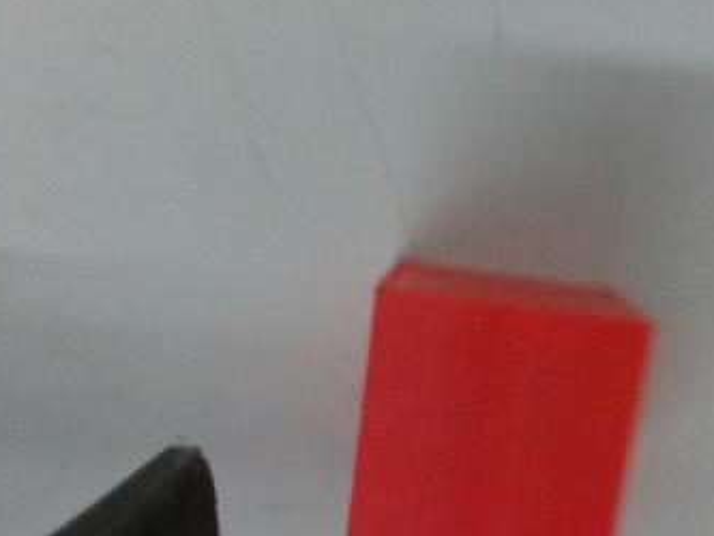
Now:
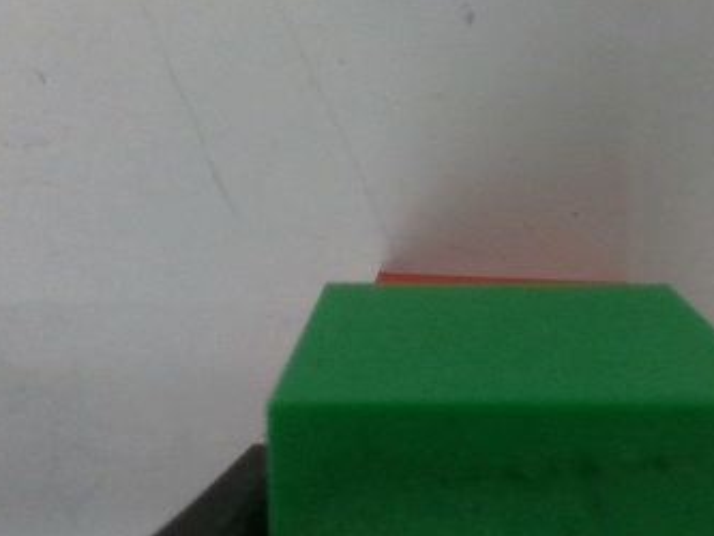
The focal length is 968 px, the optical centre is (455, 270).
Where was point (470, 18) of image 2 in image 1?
[495, 41]
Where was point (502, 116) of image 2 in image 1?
[516, 128]
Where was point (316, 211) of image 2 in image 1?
[346, 197]
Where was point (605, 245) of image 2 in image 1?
[598, 249]
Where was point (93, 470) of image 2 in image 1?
[125, 414]
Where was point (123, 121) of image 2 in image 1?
[186, 104]
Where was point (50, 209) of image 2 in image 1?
[114, 175]
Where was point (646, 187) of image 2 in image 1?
[637, 201]
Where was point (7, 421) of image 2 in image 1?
[53, 363]
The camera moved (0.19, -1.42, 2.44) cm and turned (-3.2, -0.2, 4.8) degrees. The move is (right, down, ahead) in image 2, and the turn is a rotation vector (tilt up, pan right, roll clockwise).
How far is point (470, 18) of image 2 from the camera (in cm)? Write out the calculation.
In image 1: (495, 41)
Lens distortion: small
With the camera's turn undone = (495, 41) rotated by (3.2, 0.2, -4.8) degrees = (477, -20)
Shift in y = -20 - 18 = -38 px
Pixels from centre = -20 - 270 = -290 px
Depth = (focal length × move down - pixels from centre × move ahead) / shift = (968 × (-1.42) - (-290) × 2.44) / (-38) = (-1374.56 - (-707.6)) / (-38) = -666.96 / (-38) = 17.6 cm
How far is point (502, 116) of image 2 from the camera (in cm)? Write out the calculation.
In image 1: (516, 128)
Lens distortion: small
With the camera's turn undone = (516, 128) rotated by (3.2, 0.2, -4.8) degrees = (506, 67)
Shift in y = 67 - 116 = -49 px
Pixels from centre = 67 - 270 = -203 px
Depth = (focal length × move down - pixels from centre × move ahead) / shift = (968 × (-1.42) - (-203) × 2.44) / (-49) = (-1374.56 - (-495.32)) / (-49) = -879.24 / (-49) = 17.9 cm
